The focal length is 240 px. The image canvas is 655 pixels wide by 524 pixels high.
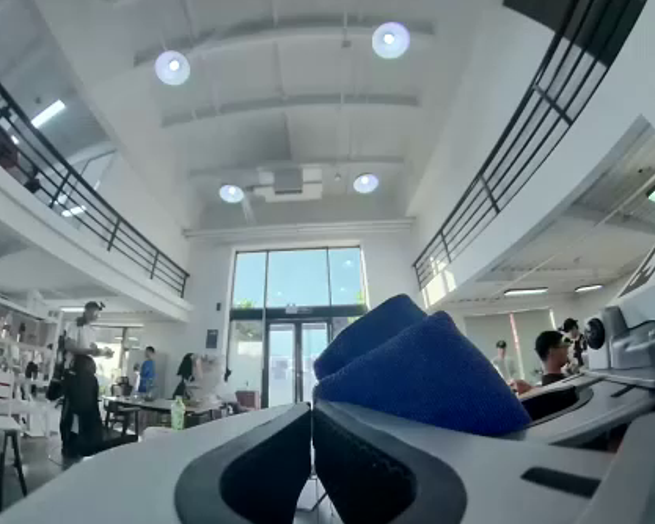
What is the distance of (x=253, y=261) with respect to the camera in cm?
624.3

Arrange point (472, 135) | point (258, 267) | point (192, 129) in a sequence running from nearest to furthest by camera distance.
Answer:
point (472, 135)
point (192, 129)
point (258, 267)

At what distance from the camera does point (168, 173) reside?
494.5cm

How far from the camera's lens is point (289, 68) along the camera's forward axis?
3887mm

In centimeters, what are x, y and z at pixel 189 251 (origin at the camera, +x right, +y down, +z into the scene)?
(-384.0, -34.3, 602.7)

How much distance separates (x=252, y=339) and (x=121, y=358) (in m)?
3.689

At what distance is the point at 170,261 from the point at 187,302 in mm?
1139

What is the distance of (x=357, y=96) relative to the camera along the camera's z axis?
4.449 metres

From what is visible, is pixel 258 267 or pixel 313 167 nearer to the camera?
pixel 313 167

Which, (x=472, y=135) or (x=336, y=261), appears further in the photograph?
(x=336, y=261)

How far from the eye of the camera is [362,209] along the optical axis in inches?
249.22

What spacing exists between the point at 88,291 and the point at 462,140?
25.019 ft

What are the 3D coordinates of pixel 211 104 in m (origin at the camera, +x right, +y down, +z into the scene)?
(-2.357, -3.390, 4.242)

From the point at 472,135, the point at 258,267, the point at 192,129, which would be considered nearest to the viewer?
the point at 472,135

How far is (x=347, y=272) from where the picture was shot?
6171 millimetres

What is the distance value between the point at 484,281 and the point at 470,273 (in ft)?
1.504

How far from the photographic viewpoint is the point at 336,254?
6.408 m

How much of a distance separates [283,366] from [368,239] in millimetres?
3867

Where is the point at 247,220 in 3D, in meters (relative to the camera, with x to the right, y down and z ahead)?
(-2.140, -1.151, 6.188)

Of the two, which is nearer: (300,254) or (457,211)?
(457,211)

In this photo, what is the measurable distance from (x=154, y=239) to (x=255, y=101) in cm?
371.8

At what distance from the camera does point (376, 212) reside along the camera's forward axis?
6294 mm

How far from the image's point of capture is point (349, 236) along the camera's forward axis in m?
6.383
